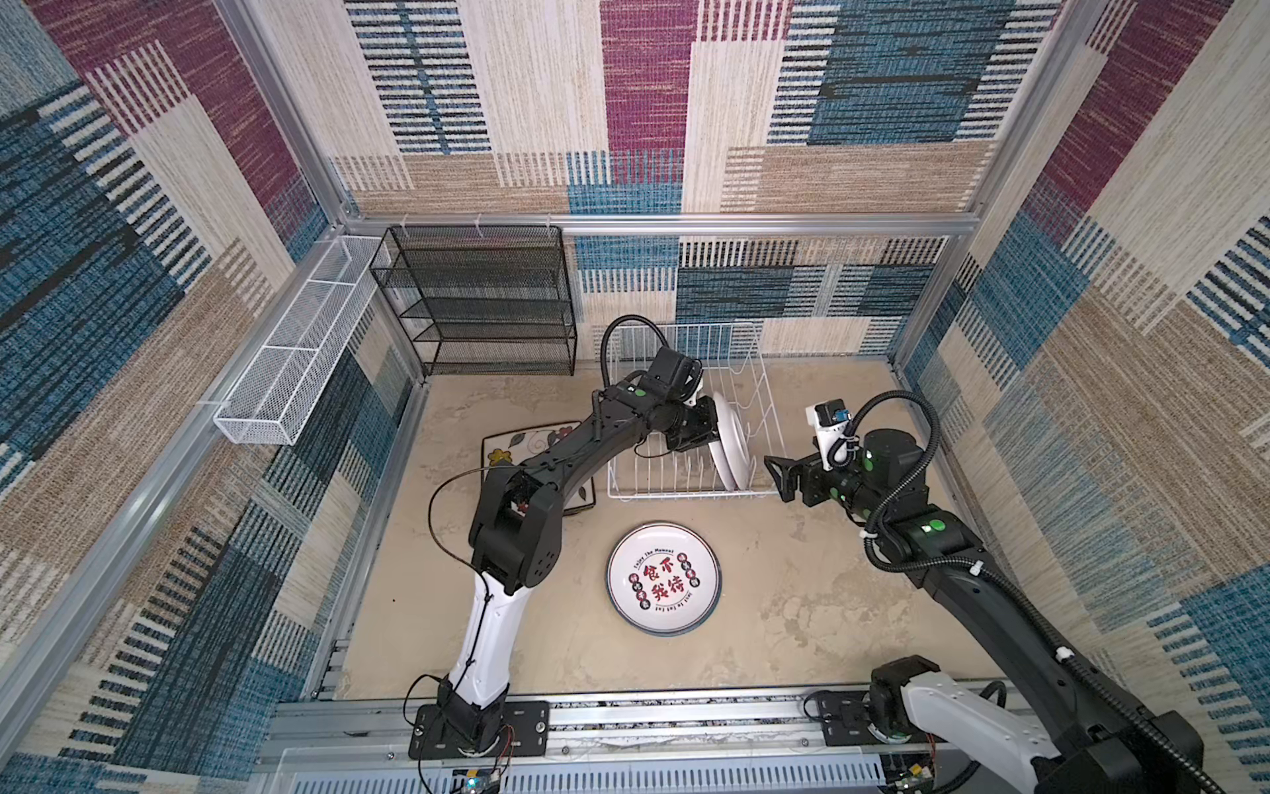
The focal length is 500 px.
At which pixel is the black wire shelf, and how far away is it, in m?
(471, 299), 1.112 m
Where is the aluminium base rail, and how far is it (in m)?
(745, 744), 0.741 m
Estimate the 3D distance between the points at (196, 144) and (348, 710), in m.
0.83
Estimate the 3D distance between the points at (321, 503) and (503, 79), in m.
0.77
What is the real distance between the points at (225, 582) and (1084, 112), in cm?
139.6
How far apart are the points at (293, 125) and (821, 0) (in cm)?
82.0
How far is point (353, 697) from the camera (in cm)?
78.8
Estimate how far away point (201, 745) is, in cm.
64.3
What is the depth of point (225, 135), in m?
0.70
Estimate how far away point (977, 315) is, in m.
0.98
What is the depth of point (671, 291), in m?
1.11
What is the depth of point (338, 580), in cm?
93.7
